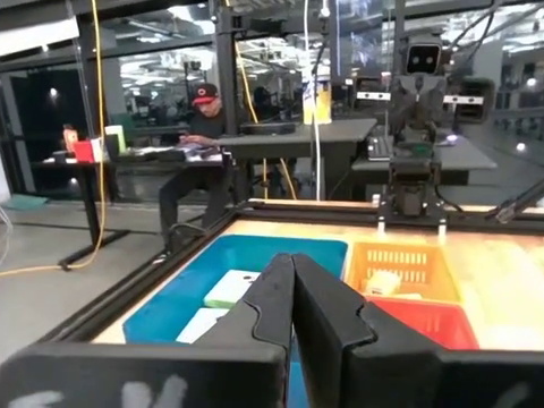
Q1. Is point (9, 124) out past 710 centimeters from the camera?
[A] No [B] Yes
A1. A

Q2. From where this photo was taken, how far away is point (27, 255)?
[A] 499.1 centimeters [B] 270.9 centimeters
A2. B

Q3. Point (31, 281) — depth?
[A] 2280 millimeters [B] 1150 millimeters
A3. A

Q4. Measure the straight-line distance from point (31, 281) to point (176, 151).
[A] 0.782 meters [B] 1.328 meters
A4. B

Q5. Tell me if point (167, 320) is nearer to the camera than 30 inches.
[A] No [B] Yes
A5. B

